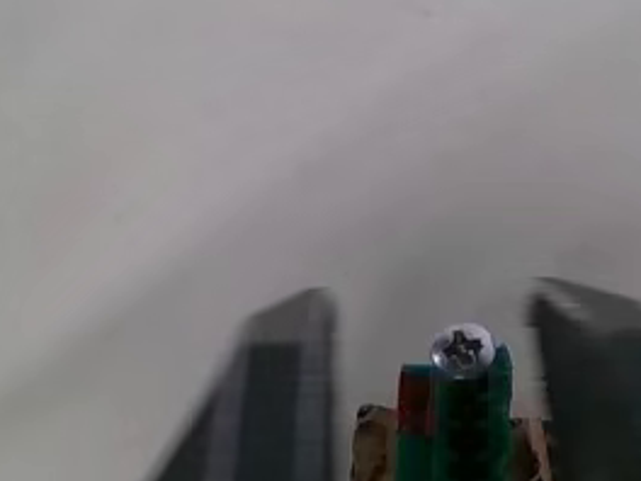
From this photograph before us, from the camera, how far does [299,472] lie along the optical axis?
7.1cm

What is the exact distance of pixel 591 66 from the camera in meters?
0.159

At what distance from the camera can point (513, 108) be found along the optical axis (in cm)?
15.6

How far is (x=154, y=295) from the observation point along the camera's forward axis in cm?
14.2

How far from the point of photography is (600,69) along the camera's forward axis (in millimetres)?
158

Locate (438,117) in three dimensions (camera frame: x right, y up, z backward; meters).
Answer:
(0.019, 0.020, -0.156)

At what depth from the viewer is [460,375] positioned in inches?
4.23

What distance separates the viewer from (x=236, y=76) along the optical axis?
165mm

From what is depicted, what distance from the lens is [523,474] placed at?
10.5 centimetres

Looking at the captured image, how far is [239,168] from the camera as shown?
0.154 metres
